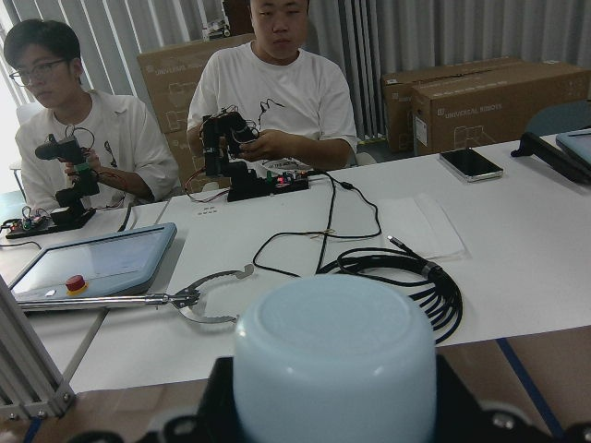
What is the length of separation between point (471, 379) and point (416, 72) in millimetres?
2992

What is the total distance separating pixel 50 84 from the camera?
1256 millimetres

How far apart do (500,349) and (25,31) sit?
55.12 inches

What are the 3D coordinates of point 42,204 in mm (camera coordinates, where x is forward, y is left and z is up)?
(1376, 817, 55)

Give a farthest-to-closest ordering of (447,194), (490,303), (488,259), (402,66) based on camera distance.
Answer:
(402,66), (447,194), (488,259), (490,303)

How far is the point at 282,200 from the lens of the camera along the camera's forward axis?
3.213ft

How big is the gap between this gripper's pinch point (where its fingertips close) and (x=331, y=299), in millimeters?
46

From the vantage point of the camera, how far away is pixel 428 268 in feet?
2.127

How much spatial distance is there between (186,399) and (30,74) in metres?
1.193

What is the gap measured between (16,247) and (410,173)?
3.052 ft

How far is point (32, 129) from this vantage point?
52.69 inches

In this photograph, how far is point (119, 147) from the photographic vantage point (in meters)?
1.383

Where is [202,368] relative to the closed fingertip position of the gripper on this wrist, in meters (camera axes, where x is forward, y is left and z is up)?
(0.410, 0.137, -0.138)

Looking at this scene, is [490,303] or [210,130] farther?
[210,130]

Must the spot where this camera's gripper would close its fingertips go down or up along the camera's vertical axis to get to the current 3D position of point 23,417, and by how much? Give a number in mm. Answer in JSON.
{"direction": "down", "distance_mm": 142}

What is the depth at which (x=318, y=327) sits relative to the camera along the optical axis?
0.116m

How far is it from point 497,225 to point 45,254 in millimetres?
879

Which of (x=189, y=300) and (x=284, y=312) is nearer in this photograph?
(x=284, y=312)

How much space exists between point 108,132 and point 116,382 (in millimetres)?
1003

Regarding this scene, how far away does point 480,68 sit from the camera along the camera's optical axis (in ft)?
9.348

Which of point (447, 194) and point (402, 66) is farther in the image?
point (402, 66)

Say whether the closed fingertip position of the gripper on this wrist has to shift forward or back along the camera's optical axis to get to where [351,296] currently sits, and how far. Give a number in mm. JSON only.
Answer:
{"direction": "back", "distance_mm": 29}

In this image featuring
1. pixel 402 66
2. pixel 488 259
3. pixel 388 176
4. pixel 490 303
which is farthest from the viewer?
pixel 402 66

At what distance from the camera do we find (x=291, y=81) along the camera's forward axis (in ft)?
4.490

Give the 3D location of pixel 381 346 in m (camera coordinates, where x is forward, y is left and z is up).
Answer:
(0.108, -0.021, -0.032)

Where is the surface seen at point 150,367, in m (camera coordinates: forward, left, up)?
(0.588, 0.200, -0.200)

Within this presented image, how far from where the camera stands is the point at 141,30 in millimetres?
2905
